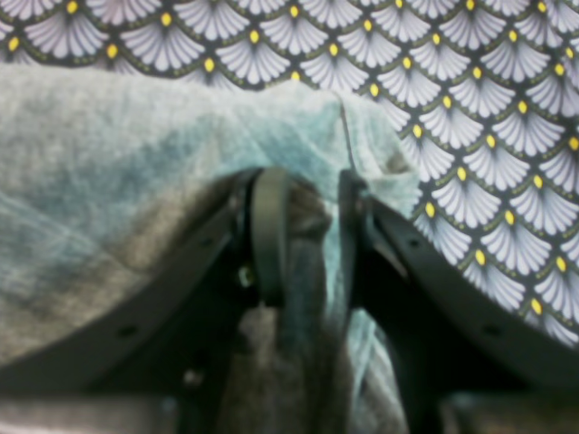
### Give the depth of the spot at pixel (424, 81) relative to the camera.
Around 165 mm.

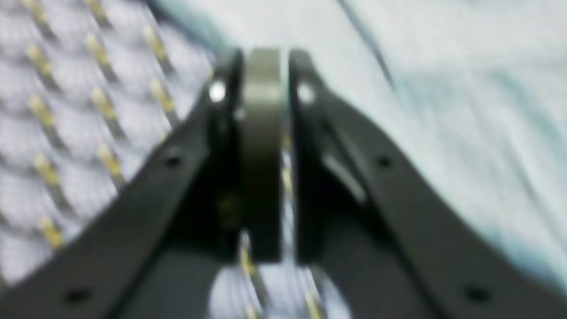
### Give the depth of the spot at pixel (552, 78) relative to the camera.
Around 280 mm.

